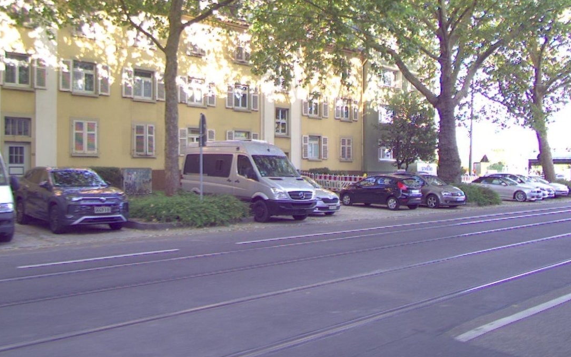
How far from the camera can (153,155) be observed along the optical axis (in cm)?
2868

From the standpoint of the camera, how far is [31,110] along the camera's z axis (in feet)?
78.6

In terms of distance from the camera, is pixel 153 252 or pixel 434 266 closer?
pixel 434 266

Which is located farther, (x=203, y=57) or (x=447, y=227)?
(x=203, y=57)

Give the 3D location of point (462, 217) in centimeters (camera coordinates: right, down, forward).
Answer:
(530, 113, 1612)

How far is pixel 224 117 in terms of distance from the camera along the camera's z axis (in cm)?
3215

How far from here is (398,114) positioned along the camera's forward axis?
3904 centimetres

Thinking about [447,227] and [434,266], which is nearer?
[434,266]

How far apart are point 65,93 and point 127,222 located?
13.8 metres

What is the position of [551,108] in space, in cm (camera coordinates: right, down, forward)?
(1743, -445, 3541)

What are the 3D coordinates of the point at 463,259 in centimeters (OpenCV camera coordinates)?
(291, 128, 881)

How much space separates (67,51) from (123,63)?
9.91 feet

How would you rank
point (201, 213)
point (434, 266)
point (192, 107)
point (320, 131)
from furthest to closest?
point (320, 131) > point (192, 107) > point (201, 213) > point (434, 266)

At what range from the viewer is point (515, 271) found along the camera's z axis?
7900mm

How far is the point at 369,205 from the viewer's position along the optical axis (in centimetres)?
2262

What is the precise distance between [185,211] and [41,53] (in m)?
14.6

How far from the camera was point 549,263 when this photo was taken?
28.1 ft

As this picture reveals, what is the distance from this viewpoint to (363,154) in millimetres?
41135

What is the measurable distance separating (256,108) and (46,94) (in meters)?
13.6

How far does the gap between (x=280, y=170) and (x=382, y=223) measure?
421 cm

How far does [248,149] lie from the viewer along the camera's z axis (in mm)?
17175

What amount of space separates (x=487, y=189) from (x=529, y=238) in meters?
16.4

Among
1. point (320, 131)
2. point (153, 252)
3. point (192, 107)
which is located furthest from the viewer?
point (320, 131)
